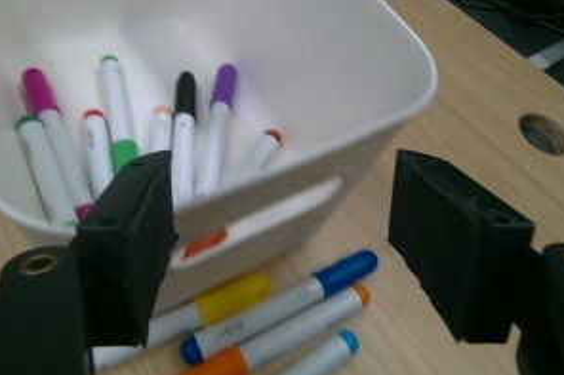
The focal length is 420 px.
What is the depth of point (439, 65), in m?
0.41
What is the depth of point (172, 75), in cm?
34.1
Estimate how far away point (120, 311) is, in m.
0.07
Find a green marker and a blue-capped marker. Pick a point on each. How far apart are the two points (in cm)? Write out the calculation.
Green marker: pixel (122, 136), depth: about 28.2 cm
Blue-capped marker: pixel (223, 335), depth: about 22.6 cm
Difference in the image plane: about 13.2 cm
Depth difference = 28.2 - 22.6 = 5.6 cm
Straight-line distance = sqrt(difference in the image plane^2 + depth difference^2) = sqrt(13.2^2 + 5.6^2) = 14.3 cm
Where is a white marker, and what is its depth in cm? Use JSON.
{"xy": [50, 183], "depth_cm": 25.0}
